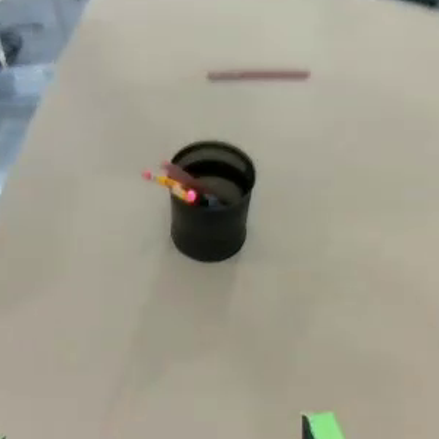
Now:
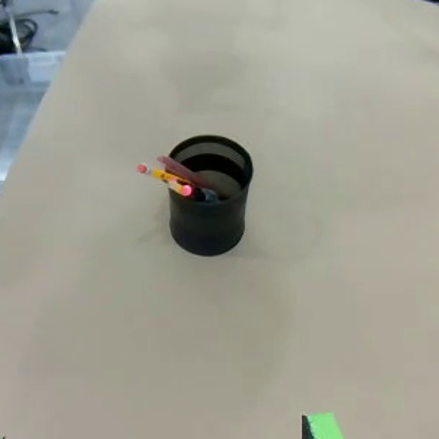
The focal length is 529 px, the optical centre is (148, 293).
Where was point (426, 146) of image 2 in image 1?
[421, 147]
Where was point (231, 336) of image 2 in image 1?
[237, 341]
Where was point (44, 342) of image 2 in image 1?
[48, 353]
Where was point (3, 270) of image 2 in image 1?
[4, 283]
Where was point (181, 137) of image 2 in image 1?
[182, 144]
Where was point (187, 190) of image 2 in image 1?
[191, 196]
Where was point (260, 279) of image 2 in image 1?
[263, 284]
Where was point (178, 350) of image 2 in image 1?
[185, 358]
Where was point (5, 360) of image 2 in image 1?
[9, 374]
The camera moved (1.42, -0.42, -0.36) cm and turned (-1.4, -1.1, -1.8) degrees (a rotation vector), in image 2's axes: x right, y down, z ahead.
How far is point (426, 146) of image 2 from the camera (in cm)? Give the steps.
Same point in image 1: (421, 147)
Lens distortion: too large to triangulate
Depth ~ 59.8 cm
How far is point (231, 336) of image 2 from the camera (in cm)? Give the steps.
Same point in image 1: (237, 341)
Lens distortion: small
With the camera's turn undone = (237, 341) rotated by (1.4, 1.1, 1.8) degrees = (246, 331)
Shift in x = 246 - 231 = 15 px
Pixels from centre = 246 - 148 = 98 px
Depth = (focal length * move right - pixels from centre * move ahead) / shift = (529 * 1.42 - 98 * (-0.36)) / 15 = (751.18 - (-35.28)) / 15 = 786.46 / 15 = 52.4 cm
